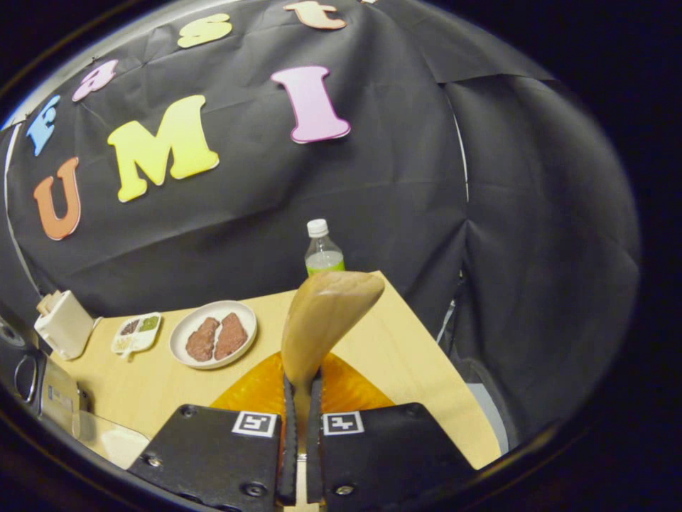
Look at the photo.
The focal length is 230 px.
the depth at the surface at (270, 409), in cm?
7.1
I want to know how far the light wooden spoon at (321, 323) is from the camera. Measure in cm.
8.6
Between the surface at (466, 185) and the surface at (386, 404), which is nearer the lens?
surface at (386, 404)
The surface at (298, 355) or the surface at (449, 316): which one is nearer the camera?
surface at (298, 355)
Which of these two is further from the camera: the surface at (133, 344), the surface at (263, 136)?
surface at (263, 136)
